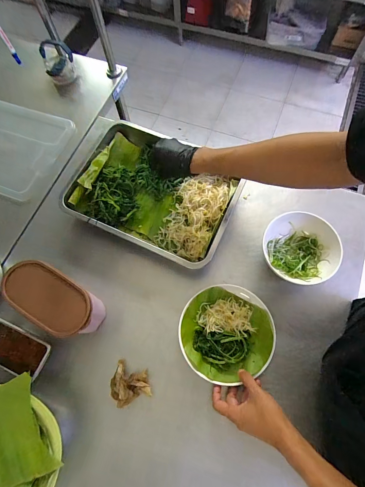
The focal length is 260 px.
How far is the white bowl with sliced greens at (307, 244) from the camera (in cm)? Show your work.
Edge pixels: (262, 248), (343, 248)
Real span ≈ 18.4 cm
Span in pixels = 343 − 262 = 81 px
Distance from the camera = focal length × real span ÷ span in pixels = 260 × 18.4 ÷ 81 = 59.1 cm
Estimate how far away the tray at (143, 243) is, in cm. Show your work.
Edge pixels: (82, 161), (227, 226)
Real span ≈ 39.4 cm
Span in pixels = √((227 − 82)² + (226 − 161)²) = 159 px
Distance from the camera = focal length × real span ÷ span in pixels = 260 × 39.4 ÷ 159 = 64.4 cm
